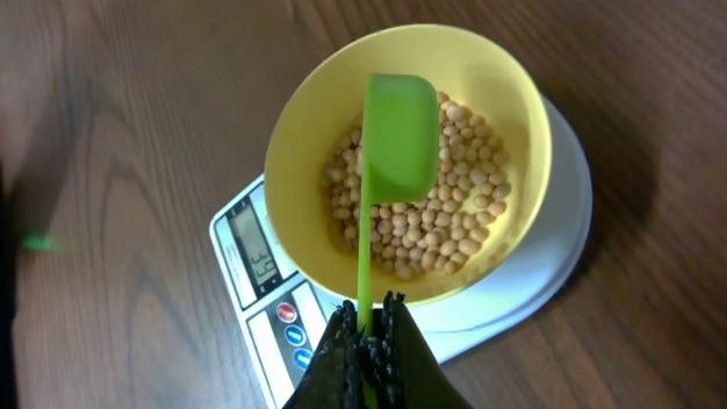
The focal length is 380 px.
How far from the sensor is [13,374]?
1.080 ft

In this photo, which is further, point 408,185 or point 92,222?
point 92,222

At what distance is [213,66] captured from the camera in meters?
0.325

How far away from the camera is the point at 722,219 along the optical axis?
0.175 meters

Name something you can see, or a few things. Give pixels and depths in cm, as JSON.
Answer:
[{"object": "scoop", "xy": [400, 130], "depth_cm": 11.3}, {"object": "bowl", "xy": [299, 113], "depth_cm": 18.0}, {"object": "beans", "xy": [455, 217], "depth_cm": 17.1}]

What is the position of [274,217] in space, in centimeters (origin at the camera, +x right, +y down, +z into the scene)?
(-3.9, 0.6, 16.5)

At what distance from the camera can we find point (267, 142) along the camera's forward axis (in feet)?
0.930

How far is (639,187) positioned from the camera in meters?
0.189

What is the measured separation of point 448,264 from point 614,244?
0.091 metres

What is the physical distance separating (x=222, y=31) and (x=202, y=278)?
0.215m

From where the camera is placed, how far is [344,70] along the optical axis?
7.02 inches

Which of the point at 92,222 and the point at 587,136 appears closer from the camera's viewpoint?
the point at 587,136

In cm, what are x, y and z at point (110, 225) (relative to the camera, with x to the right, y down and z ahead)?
(-22.3, 1.9, 32.7)

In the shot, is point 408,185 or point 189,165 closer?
point 408,185

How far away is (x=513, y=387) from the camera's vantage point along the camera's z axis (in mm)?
190

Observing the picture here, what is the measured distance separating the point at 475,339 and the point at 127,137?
34.6 cm

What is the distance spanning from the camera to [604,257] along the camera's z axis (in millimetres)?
188

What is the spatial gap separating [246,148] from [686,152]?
10.67 inches
